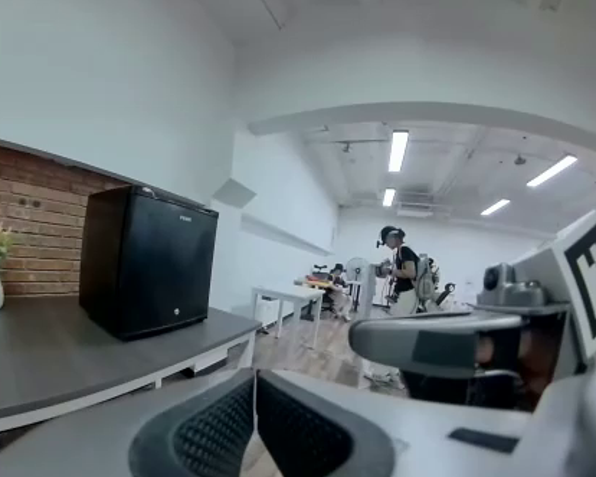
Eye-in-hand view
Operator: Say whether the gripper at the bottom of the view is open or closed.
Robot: The gripper looks closed or nearly so, with its two jaws meeting at the top.
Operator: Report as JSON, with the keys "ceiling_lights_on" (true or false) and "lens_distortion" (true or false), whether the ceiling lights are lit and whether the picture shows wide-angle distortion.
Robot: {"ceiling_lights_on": true, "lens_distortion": true}
Operator: How far off is the surface at (308,218) from whoever took this picture?
Robot: roughly 4.25m
Operator: What distance separates the surface at (100,363) from the camera?
Robot: roughly 0.36m
Operator: What's the range from the camera to the fridge at pixel (147,261)?
Robot: roughly 0.58m
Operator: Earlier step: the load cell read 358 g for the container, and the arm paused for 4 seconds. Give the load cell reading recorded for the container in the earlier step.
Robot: 358 g
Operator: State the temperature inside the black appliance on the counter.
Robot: Can't tell from the photo.
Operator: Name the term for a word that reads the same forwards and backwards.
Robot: A palindrome
